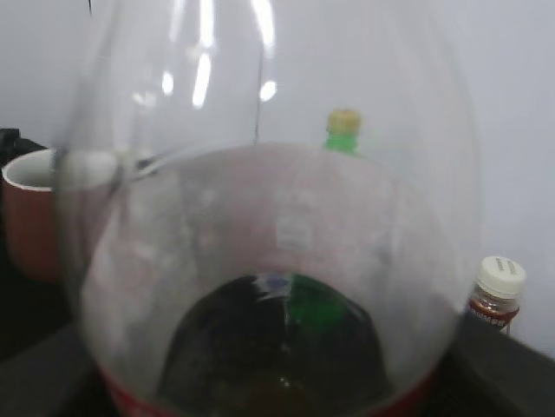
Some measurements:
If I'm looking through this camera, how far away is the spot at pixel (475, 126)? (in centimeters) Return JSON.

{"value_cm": 44.7}

